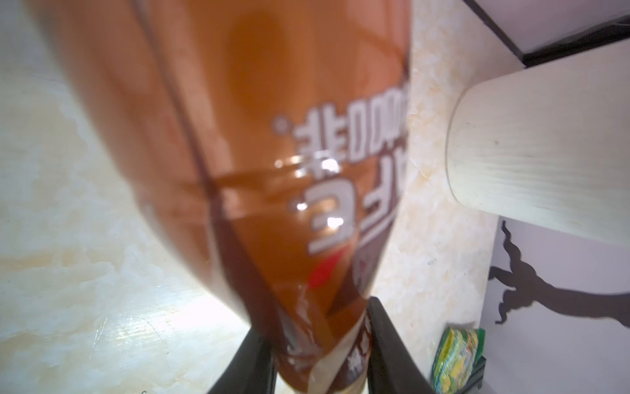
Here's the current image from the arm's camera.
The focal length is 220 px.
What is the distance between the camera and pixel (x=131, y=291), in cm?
~17.3 cm
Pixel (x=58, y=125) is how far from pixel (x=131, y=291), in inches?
~4.7 in
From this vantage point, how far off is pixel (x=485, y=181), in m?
~0.338 m
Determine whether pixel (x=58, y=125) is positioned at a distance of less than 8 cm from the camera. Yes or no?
no
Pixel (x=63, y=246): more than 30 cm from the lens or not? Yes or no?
no
